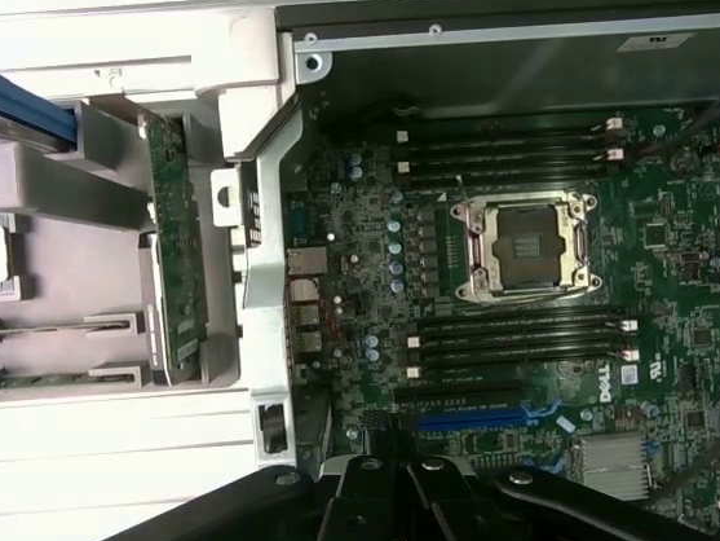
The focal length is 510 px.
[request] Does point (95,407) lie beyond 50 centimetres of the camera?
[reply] no
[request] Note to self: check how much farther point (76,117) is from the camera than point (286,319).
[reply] approx. 10.8 centimetres
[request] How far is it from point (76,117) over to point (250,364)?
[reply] approx. 22.9 centimetres
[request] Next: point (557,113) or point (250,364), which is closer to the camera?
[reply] point (250,364)
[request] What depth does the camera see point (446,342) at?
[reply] approx. 35.3 centimetres
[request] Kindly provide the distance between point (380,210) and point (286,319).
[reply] approx. 15.5 centimetres
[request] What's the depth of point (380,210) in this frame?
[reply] approx. 35.3 centimetres
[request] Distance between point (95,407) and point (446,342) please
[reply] approx. 26.2 centimetres
